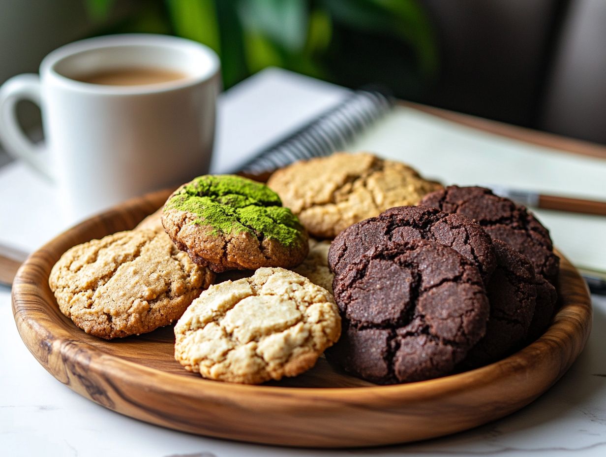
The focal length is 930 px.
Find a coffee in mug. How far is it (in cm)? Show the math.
Position in the image: (132, 76)
Endpoints: (74, 78), (187, 74)
Apparent size = sqrt((187 - 74)**2 + (78 - 74)**2) = 113 px
Actual size ~ 6.8 cm
Distance from the camera = focal length * actual size / apparent size = 930 * 6.8 / 113 = 56.0 cm
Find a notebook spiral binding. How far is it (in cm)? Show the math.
Position in the image: (323, 132)
Endpoints: (246, 173), (390, 98)
Apparent size = sqrt((390 - 246)**2 + (173 - 98)**2) = 162 px
Actual size ~ 11.3 cm
Distance from the camera = focal length * actual size / apparent size = 930 * 11.3 / 162 = 64.9 cm
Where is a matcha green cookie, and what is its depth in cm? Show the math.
Position in the image: (233, 224)
Endpoints: (164, 205), (307, 245)
Apparent size = sqrt((307 - 164)**2 + (245 - 205)**2) = 148 px
Actual size ~ 6.5 cm
Distance from the camera = focal length * actual size / apparent size = 930 * 6.5 / 148 = 40.8 cm
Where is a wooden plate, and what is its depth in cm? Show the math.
Position in the image: (288, 400)
Endpoints: (21, 336), (543, 391)
Apparent size = sqrt((543 - 21)**2 + (391 - 336)**2) = 525 px
Actual size ~ 20.5 cm
Distance from the camera = focal length * actual size / apparent size = 930 * 20.5 / 525 = 36.3 cm
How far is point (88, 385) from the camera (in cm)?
37.0
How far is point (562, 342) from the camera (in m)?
0.381
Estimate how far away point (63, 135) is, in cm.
51.8
